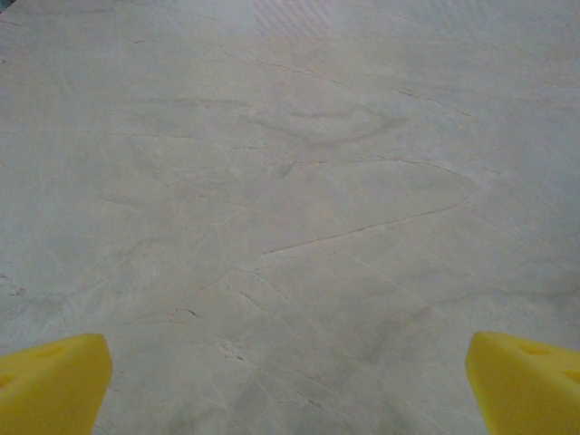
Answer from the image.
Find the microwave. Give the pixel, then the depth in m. Microwave not visible.
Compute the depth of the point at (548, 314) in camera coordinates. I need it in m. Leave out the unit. 0.146
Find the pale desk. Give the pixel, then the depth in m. (290, 181), 0.189 meters
